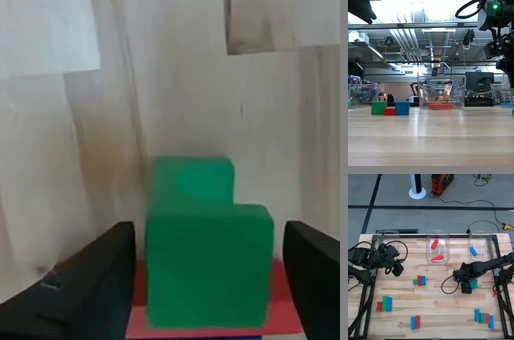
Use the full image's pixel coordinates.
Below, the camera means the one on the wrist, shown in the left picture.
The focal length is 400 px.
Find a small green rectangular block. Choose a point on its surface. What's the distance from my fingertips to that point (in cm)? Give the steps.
Where the fingertips would meet: at (219, 241), depth ≈ 10.9 cm
Small green rectangular block: at (206, 257), depth ≈ 9.2 cm
Forward = object depth - fingertip depth = 9.2 - 10.9 = -1.7 cm
Right of the fingertips ≈ -0.4 cm
Down from the fingertips ≈ 0.1 cm
Straight-line distance = √(forward² + right² + down²) = √((-1.7)² + (-0.4)² + 0.1²) = 1.7 cm
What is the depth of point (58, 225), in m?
0.150
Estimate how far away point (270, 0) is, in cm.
13.5
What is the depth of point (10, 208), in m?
0.147
